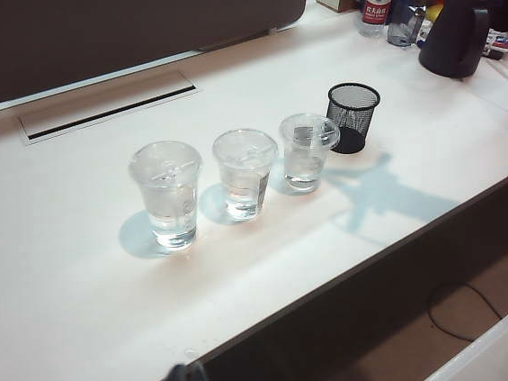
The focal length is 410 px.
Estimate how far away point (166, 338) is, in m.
0.529
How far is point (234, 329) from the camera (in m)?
0.538
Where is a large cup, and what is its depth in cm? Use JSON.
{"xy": [164, 167], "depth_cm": 53.8}
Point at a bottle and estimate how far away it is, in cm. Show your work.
Location: (373, 22)
Opposite edges: (361, 13), (385, 20)
Apparent size = √((385 − 361)² + (20 − 13)²) = 25 px
Physical size ≈ 6.4 cm
Distance from the camera = focal length × physical size ÷ apparent size = 410 × 6.4 ÷ 25 = 105.0 cm
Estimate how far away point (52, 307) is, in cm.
55.7
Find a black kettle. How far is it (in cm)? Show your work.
Location: (450, 53)
Opposite edges: (432, 27), (483, 46)
Apparent size = √((483 − 432)² + (46 − 27)²) = 54 px
Physical size ≈ 11.9 cm
Distance from the camera = focal length × physical size ÷ apparent size = 410 × 11.9 ÷ 54 = 90.4 cm
